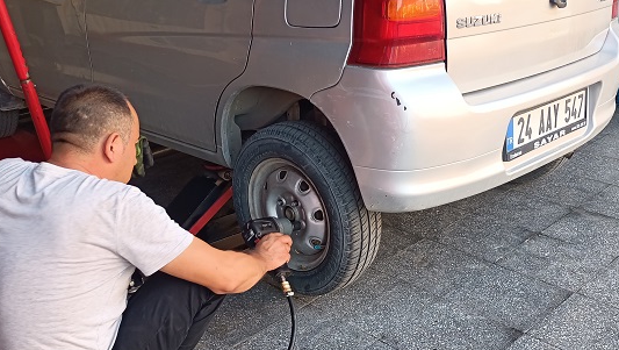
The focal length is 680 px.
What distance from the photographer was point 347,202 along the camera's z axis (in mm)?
2358

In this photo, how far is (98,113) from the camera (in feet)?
5.52

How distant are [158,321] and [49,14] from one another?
2311 mm

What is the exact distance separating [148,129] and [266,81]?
92 centimetres

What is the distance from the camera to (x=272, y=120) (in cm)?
269

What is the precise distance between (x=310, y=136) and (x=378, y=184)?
337 mm

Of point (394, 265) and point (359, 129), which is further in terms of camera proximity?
point (394, 265)

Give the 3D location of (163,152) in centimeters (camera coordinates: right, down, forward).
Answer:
(-91, -14, 433)

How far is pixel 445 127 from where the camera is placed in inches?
85.2

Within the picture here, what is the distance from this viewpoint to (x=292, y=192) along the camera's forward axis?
8.43 feet

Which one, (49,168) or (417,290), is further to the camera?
(417,290)

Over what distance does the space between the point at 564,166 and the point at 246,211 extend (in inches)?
80.9

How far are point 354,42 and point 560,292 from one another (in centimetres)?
127

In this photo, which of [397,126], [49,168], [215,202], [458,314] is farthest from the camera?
[215,202]

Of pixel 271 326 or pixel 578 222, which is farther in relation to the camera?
pixel 578 222

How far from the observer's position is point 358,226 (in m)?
2.39

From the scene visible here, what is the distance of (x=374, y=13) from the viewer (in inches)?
82.8

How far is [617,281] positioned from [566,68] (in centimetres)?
87

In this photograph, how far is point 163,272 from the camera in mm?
1809

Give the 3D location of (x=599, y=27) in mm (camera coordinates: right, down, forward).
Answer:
(1231, -626, 2849)

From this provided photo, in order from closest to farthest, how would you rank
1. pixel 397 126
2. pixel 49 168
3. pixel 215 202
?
1. pixel 49 168
2. pixel 397 126
3. pixel 215 202

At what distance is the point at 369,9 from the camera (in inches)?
83.0

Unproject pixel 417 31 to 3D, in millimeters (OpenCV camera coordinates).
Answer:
(336, -443, 2113)
